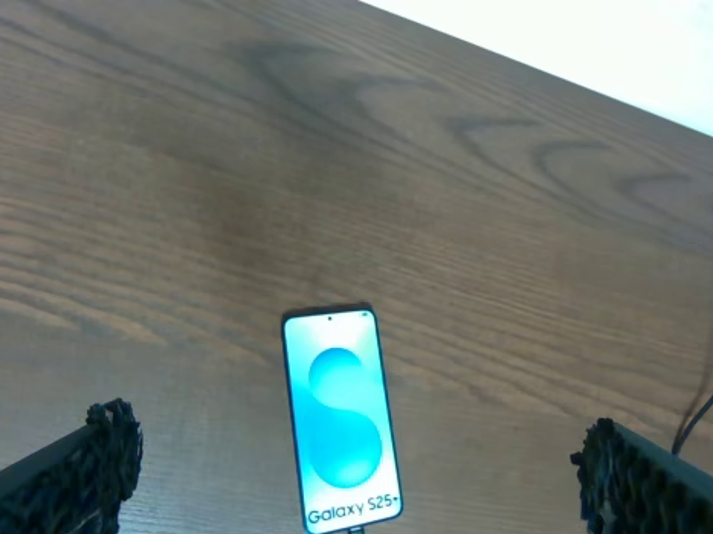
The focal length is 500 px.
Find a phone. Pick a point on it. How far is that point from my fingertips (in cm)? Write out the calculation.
Where the fingertips would meet: pixel (354, 450), depth ≈ 9.5 cm
Phone: pixel (350, 490), depth ≈ 35.9 cm
Ahead = object depth − fingertip depth = 35.9 − 9.5 = 26.4 cm
Right of the fingertips ≈ -0.6 cm
Down from the fingertips ≈ 12.3 cm
Total distance = √(ahead² + right² + down²) = √(26.4² + (-0.6)² + 12.3²) = 29.1 cm
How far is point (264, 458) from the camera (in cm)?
35.5
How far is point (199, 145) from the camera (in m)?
0.393
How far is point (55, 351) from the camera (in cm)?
33.1
